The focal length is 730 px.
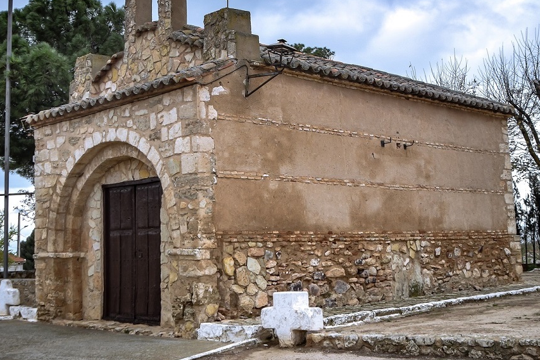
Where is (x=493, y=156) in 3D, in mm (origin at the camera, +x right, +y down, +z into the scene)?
(4581, -491, 14998)

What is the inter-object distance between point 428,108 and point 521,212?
38.6 ft

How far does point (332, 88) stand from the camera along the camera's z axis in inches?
460

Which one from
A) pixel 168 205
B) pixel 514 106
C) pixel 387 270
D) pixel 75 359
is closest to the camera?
pixel 75 359

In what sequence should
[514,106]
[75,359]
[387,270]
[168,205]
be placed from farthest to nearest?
[514,106] → [387,270] → [168,205] → [75,359]

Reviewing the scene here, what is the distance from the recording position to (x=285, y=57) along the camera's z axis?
11011 millimetres

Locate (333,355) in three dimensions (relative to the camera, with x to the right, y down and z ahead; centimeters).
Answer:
(68, 188, 786)

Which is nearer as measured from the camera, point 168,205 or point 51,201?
point 168,205

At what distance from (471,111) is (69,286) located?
331 inches

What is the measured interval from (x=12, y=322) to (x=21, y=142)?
10.8 m

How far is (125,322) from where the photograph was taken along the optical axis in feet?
38.4

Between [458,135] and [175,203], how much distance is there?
6.55 m

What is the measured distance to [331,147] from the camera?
11580 millimetres

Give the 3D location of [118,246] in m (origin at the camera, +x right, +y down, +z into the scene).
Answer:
(-2.51, 1.09, 11.95)

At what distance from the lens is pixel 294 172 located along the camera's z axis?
10.9 meters

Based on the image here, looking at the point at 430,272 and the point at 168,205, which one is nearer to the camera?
the point at 168,205

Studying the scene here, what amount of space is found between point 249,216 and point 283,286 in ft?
3.70

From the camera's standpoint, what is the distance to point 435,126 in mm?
13650

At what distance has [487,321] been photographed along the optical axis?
944 centimetres

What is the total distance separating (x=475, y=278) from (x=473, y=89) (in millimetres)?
9791

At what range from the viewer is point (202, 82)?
9820 millimetres

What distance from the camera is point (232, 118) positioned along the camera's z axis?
1020 cm

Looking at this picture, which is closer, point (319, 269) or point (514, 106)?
point (319, 269)
